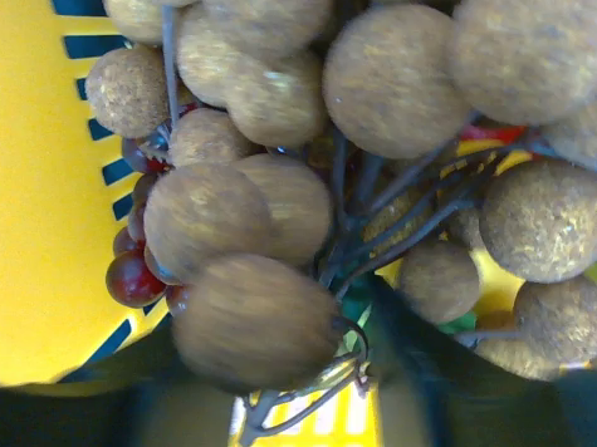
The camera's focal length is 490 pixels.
fingertip-to-yellow basket at pixel (33, 187) lateral offset: left 9 cm
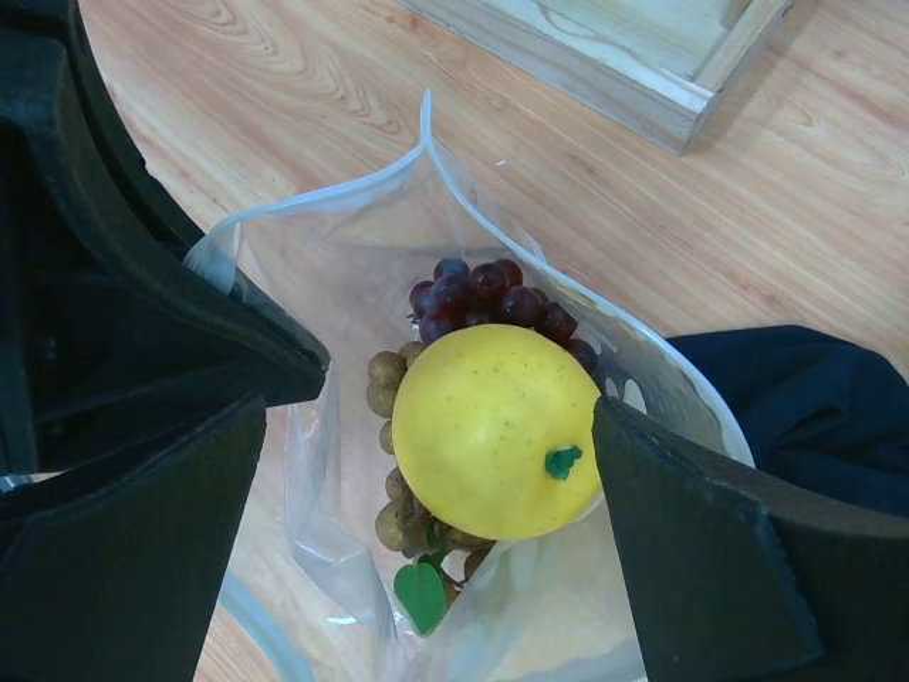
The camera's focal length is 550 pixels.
fingertip-to-yellow lemon at pixel (493, 404) lateral offset: right 2 cm
